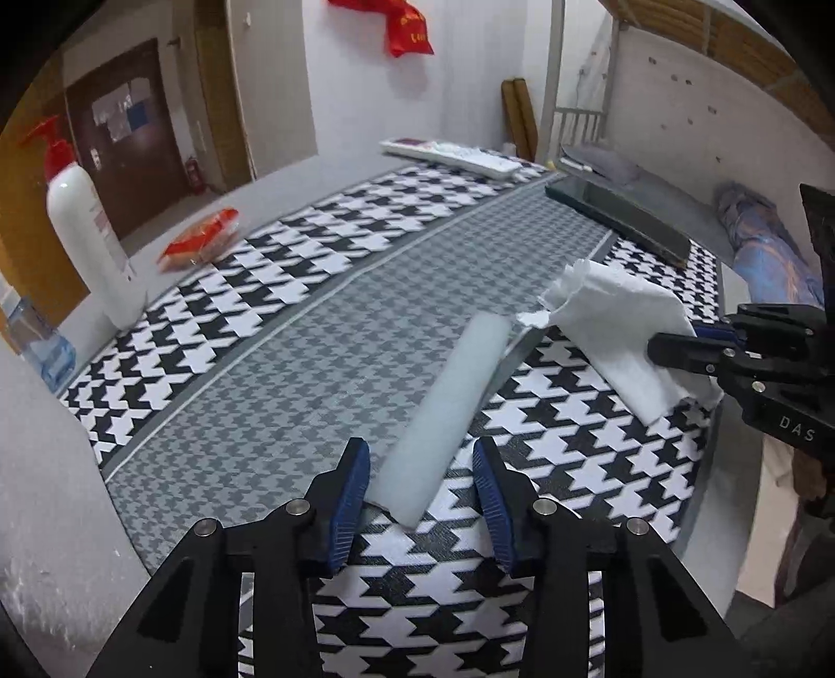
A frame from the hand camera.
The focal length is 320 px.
Which direction, left or right, should a viewer glance to move from the dark phone over to the pale translucent soft tube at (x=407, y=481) in this picture?

Left

Which way, left or right in the image, would the dark phone be shoved if the pale translucent soft tube were pushed straight into it?

Right

To get the pale translucent soft tube sharp after focusing on the dark phone, would the focus have to move farther out?

No

Relative to the dark phone, does the pale translucent soft tube belong to the foreground or the background of the shot?

The foreground

Starting a slow upward pan at the bottom of the picture, which would a viewer see before the other: the pale translucent soft tube or the dark phone?

The pale translucent soft tube

